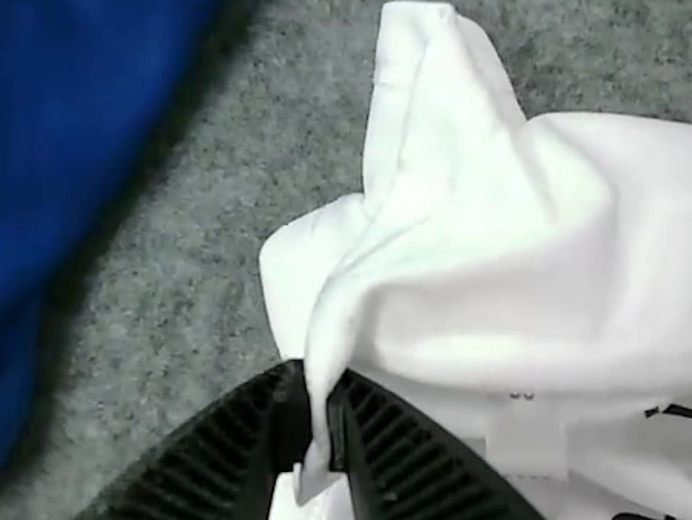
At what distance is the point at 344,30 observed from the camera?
178 millimetres

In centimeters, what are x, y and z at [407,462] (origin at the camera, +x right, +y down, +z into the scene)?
(0.9, 2.9, 10.0)

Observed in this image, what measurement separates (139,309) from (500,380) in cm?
8.7

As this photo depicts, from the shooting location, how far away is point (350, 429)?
0.361 feet

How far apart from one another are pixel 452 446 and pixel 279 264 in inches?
2.84

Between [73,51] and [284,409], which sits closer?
[284,409]

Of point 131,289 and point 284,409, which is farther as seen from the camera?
point 131,289

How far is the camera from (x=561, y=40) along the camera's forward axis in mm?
177

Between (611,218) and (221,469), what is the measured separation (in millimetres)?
90

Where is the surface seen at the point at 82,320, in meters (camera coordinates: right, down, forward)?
(-0.064, 0.015, 0.170)

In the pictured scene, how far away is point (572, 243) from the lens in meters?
0.136

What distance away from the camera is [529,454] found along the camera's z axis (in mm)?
147

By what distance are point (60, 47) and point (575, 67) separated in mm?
121

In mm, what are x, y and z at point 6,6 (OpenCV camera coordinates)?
(-69, -52, 144)

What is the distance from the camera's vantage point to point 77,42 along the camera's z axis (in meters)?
0.152

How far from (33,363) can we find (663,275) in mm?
139

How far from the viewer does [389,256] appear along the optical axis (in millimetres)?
137

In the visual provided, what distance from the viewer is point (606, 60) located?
0.577ft

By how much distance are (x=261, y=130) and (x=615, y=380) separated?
100 mm

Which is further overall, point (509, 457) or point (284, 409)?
point (509, 457)

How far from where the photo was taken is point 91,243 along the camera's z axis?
6.78 inches
